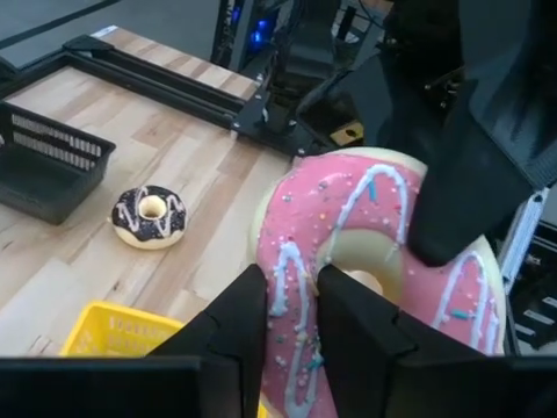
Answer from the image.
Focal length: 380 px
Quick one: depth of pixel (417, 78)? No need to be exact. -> 15 centimeters
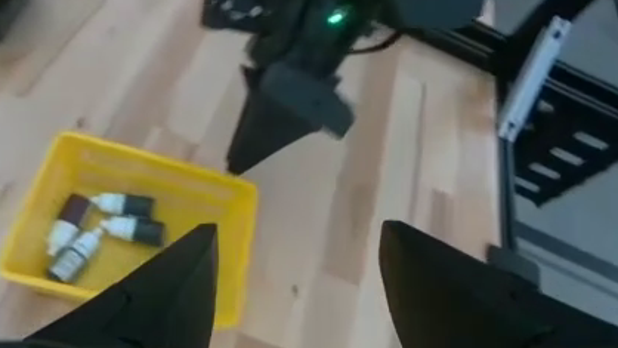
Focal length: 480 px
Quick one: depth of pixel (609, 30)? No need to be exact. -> 289 centimeters
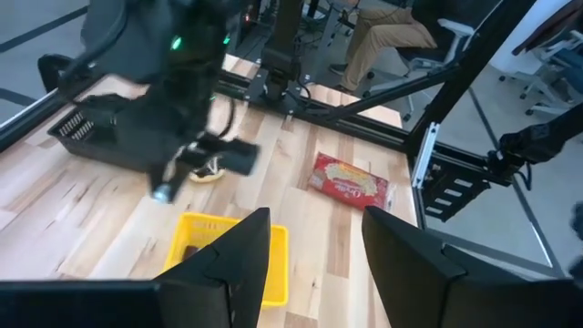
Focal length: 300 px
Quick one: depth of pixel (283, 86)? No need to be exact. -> 69 centimeters
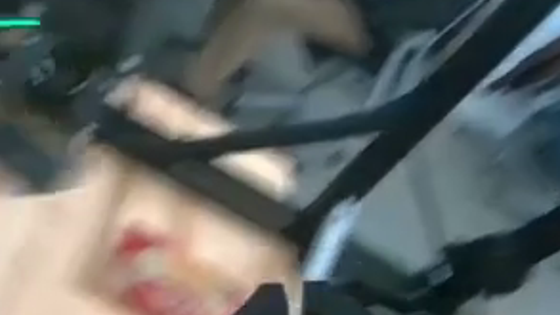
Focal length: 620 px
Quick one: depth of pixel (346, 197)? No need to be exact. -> 79 centimeters
